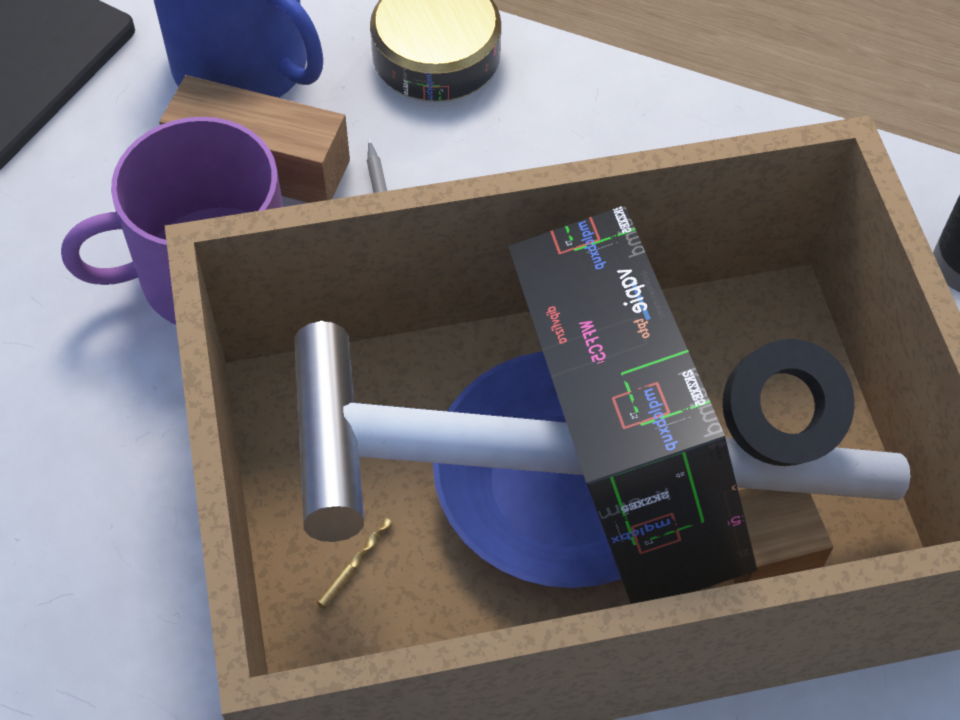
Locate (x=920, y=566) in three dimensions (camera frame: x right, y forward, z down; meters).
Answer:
(0.196, 0.651, 0.092)

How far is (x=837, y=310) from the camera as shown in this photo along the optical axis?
0.850m

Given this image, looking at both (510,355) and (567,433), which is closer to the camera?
(567,433)

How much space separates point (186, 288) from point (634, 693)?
296 mm

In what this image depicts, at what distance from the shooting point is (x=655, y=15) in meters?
2.000

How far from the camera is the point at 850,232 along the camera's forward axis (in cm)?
81.0

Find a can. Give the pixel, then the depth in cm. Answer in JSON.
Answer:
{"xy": [435, 46], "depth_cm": 92.7}

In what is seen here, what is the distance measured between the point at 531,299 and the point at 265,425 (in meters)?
0.192

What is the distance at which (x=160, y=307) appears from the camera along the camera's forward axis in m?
0.849

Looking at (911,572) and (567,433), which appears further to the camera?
(567,433)

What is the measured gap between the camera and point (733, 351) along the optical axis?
2.780 feet

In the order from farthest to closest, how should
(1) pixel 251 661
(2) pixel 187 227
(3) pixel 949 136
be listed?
(3) pixel 949 136 > (2) pixel 187 227 > (1) pixel 251 661

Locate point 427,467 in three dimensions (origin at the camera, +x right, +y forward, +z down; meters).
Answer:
(-0.029, 0.806, 0.059)

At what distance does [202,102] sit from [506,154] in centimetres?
19.1

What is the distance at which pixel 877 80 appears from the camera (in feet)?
6.371

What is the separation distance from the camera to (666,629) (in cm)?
63.7

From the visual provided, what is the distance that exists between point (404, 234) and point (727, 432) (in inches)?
8.42

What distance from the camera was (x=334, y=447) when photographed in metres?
0.651
